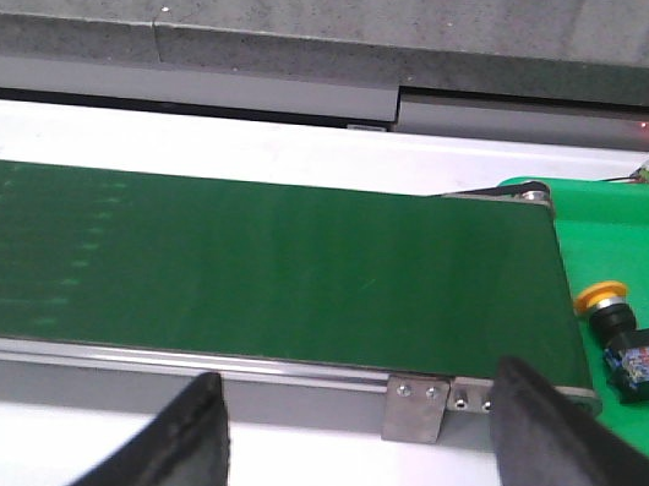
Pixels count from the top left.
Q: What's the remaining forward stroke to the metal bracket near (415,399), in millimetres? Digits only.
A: 186
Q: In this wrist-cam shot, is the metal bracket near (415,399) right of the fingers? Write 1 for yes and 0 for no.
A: 1
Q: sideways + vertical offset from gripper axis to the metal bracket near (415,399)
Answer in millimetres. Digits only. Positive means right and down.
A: (30, 127)
